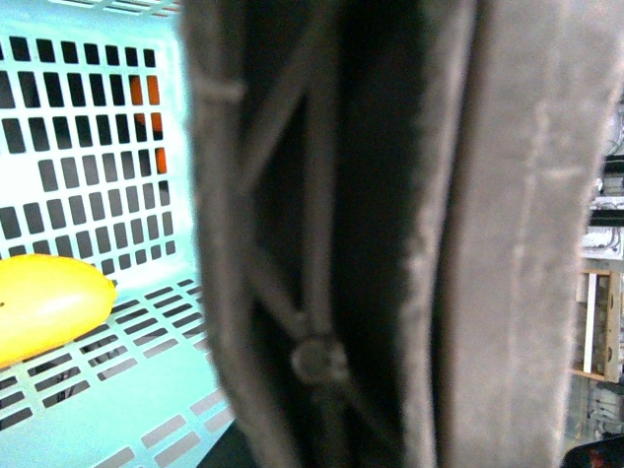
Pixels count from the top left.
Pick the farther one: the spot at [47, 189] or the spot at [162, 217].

The spot at [162, 217]

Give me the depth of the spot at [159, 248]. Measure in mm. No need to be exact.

344 millimeters

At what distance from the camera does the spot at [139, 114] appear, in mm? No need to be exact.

306 millimeters

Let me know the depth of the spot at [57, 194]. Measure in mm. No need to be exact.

273 millimeters

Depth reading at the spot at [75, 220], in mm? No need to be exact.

288 millimeters

